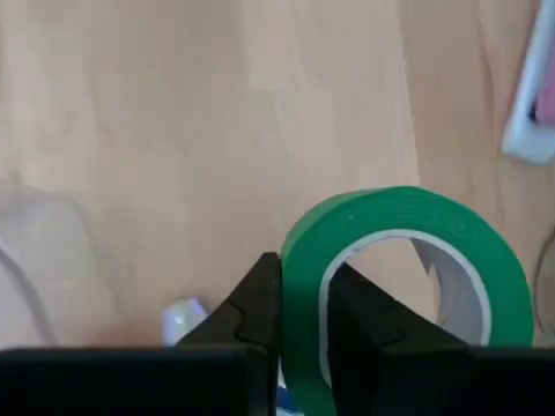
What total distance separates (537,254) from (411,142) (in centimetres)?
10.2

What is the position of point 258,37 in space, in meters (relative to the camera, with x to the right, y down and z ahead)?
(-0.012, -0.101, 0.220)

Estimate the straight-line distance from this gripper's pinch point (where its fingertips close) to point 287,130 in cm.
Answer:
12.8

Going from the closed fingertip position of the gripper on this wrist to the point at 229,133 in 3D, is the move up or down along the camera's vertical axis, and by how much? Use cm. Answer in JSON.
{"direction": "up", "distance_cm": 6.2}

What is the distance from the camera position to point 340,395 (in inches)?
3.24

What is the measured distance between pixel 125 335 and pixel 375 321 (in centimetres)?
19.0

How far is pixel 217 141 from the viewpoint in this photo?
21.8 cm

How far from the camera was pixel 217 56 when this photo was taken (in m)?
0.22

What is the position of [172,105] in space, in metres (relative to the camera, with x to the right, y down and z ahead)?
(-0.061, -0.060, 0.217)

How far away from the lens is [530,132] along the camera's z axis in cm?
21.7

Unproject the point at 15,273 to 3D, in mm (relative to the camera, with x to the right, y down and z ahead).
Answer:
(-153, 38, 211)

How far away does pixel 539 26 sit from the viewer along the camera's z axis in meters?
0.22

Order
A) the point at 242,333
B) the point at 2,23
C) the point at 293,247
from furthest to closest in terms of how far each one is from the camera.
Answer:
the point at 2,23 > the point at 293,247 > the point at 242,333

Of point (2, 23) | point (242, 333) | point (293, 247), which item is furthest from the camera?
point (2, 23)

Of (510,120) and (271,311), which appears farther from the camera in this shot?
(510,120)

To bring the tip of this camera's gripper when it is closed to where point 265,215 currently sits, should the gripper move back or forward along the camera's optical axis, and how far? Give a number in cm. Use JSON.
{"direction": "forward", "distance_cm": 11.0}

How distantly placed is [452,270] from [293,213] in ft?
0.43

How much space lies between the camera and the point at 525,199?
22.9cm

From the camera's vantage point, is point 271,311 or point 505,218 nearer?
point 271,311

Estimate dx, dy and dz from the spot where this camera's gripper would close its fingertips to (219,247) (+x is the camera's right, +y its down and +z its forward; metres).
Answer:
(-0.041, 0.005, 0.109)

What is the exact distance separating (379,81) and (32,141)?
207 mm

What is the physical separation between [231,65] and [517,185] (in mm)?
185

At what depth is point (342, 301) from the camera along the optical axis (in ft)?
0.26

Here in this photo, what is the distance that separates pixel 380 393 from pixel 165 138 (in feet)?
0.62

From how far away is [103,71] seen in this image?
21.4 cm

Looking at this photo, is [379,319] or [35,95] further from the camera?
[35,95]

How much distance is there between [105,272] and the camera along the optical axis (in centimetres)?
21.4
